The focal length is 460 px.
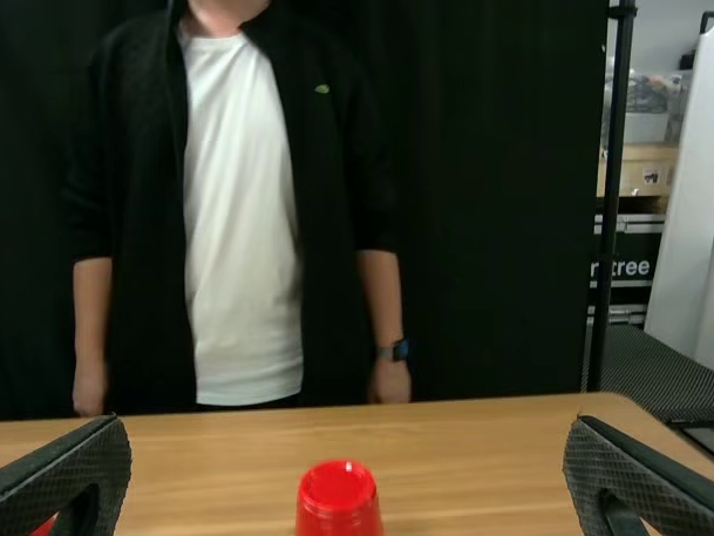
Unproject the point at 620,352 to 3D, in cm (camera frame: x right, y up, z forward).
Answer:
(100.9, -32.4, 175.1)

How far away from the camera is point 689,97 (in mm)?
1916

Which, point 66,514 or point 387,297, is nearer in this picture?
point 66,514

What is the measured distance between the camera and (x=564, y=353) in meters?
1.00

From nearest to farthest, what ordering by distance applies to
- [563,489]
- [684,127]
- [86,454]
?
[86,454] < [563,489] < [684,127]

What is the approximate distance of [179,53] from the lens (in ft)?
2.10

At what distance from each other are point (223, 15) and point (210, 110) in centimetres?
13.5

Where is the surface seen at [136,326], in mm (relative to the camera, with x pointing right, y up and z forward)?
(-345, -92, 699)

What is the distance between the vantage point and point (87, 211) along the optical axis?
71.0 cm

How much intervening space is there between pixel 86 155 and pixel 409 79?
0.56m

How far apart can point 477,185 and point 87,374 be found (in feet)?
2.52

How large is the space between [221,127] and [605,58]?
0.74m

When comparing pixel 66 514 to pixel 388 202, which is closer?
pixel 66 514

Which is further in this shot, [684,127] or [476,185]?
[684,127]

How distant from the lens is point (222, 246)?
0.68 m

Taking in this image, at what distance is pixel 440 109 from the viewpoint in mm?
848

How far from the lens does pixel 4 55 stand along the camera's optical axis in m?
0.74

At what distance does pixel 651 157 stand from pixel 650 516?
95.56 inches

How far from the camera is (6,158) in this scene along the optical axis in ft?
2.52

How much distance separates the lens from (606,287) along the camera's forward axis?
3.392ft

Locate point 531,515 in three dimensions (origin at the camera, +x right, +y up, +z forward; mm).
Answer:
(185, -262, 479)

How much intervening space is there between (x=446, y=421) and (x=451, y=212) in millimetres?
413

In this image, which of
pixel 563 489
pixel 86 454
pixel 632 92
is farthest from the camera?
pixel 632 92
